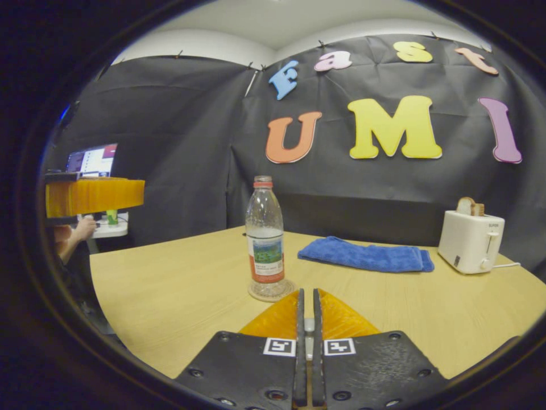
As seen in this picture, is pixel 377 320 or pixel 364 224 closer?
pixel 377 320

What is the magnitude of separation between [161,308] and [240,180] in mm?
951

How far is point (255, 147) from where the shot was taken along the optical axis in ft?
3.390

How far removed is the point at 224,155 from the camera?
1086 millimetres

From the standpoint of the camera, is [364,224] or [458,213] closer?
[458,213]

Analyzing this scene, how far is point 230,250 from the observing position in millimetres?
595

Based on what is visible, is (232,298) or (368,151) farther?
(368,151)

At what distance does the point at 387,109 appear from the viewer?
0.566m

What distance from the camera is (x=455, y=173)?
0.407 m

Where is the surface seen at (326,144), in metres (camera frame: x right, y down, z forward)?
(0.230, -0.316, 0.782)

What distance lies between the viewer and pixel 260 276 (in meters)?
0.301

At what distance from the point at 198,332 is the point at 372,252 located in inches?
19.04

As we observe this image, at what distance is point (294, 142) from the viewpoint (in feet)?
2.917

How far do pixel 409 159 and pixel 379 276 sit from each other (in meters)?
0.500

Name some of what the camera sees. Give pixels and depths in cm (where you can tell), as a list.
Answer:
- bottle (265, 239): 29.2 cm
- white toaster (471, 239)
- folded blue towel (365, 256): 43.8 cm

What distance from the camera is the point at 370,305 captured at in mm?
239

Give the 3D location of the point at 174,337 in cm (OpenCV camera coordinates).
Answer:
(-15.1, 19.7, 16.6)

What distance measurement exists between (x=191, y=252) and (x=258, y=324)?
1.855 ft
